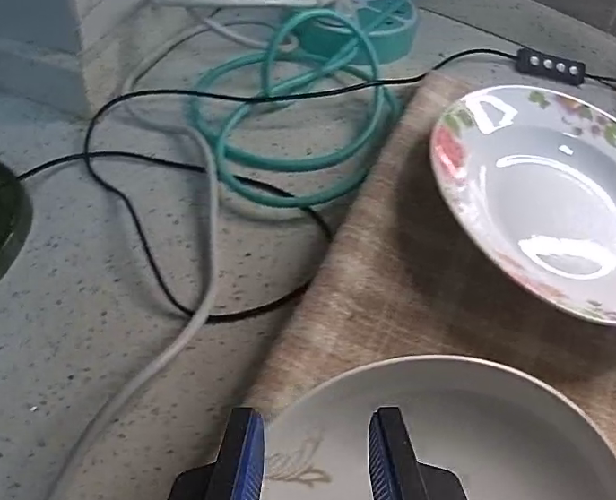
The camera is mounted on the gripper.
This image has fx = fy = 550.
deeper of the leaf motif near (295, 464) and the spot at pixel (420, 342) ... The spot at pixel (420, 342)
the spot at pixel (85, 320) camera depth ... 28 centimeters
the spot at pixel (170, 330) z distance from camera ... 28 centimeters
